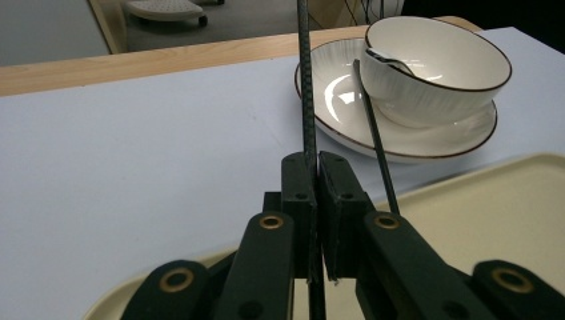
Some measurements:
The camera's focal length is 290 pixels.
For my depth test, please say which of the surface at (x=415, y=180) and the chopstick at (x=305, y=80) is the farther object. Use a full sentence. For the surface at (x=415, y=180) versus the chopstick at (x=305, y=80), the deeper object is the surface at (x=415, y=180).
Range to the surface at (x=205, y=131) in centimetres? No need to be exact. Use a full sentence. The surface at (x=205, y=131) lies at roughly 25 centimeters from the camera.
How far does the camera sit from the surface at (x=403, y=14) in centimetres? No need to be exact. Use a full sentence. The estimated depth of the surface at (x=403, y=14) from the camera is 122 centimeters.
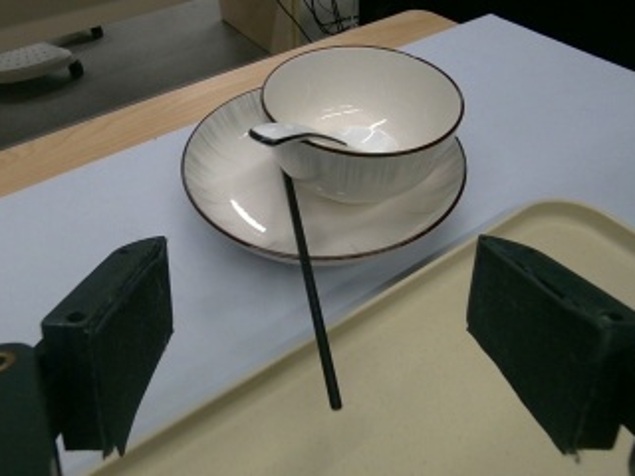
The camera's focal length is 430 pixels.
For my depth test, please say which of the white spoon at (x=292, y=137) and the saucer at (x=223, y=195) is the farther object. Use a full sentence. For the white spoon at (x=292, y=137) versus the saucer at (x=223, y=195), the deeper object is the saucer.
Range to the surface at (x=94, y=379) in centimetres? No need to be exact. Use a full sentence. The surface at (x=94, y=379) lies at roughly 6 centimeters from the camera.
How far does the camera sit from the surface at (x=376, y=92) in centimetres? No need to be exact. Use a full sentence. The estimated depth of the surface at (x=376, y=92) from the camera is 29 centimeters.
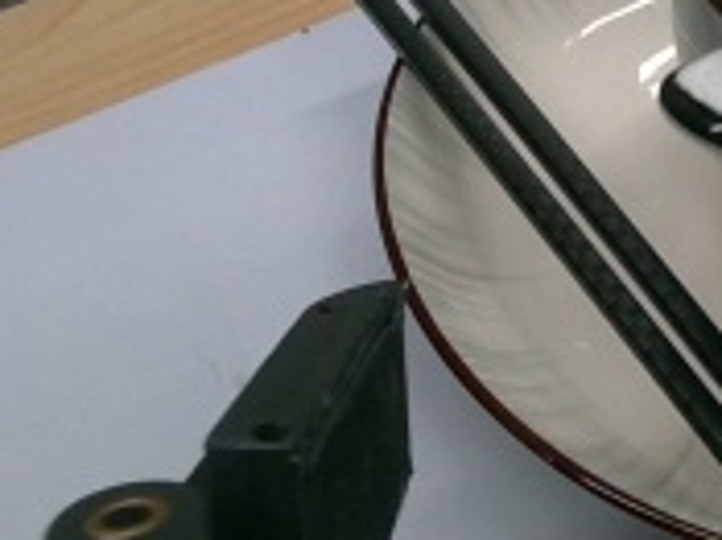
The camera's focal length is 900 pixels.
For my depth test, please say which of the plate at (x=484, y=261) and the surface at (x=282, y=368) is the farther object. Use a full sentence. For the plate at (x=484, y=261) versus the surface at (x=282, y=368), the deeper object is the plate at (x=484, y=261).
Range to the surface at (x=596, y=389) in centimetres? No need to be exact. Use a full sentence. The surface at (x=596, y=389) lies at roughly 15 centimeters from the camera.
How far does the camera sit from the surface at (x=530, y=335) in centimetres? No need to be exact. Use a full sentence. The estimated depth of the surface at (x=530, y=335) from the camera is 16 centimeters.
